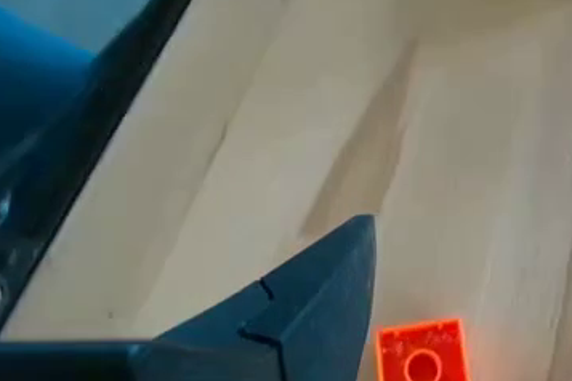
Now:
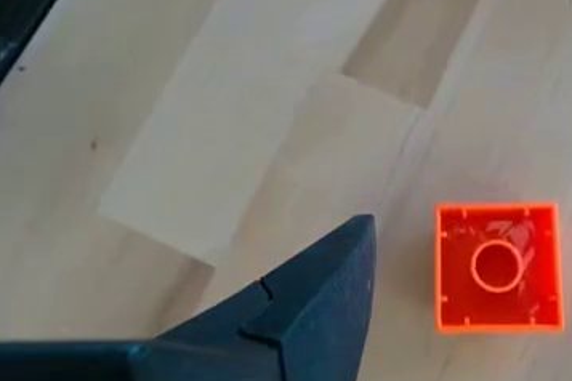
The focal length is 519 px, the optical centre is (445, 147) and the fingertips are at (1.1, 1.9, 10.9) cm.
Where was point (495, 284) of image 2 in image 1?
out of view
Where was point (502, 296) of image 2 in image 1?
out of view
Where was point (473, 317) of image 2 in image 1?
out of view
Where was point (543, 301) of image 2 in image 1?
out of view
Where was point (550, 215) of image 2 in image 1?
[457, 327]
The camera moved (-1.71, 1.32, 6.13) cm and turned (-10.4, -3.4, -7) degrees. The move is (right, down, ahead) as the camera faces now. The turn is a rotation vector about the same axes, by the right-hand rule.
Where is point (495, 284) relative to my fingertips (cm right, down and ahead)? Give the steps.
Same point in image 1: out of view, so can't triangulate
Estimated depth ≈ 13.1 cm
Right of the camera = (x - centre x) * depth / focal length = (495 - 445) * 13.1 / 519 = 1.3 cm
Down from the camera = (y - centre y) * depth / focal length = (284 - 147) * 13.1 / 519 = 3.5 cm
Offset = (right, down, depth) - fingertips = (1.3, 3.5, 13.1) - (1.1, 1.9, 10.9) = (0.2, 1.6, 2.2) cm
Between the fingers? no
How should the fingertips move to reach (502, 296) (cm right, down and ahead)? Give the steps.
Same point in image 1: out of view, so can't triangulate
Estimated depth ≈ 13.0 cm
Right of the camera = (x - centre x) * depth / focal length = (502 - 445) * 13.0 / 519 = 1.4 cm
Down from the camera = (y - centre y) * depth / focal length = (296 - 147) * 13.0 / 519 = 3.7 cm
Offset = (right, down, depth) - fingertips = (1.4, 3.7, 13.0) - (1.1, 1.9, 10.9) = (0.3, 1.8, 2.1) cm
Between the fingers? no
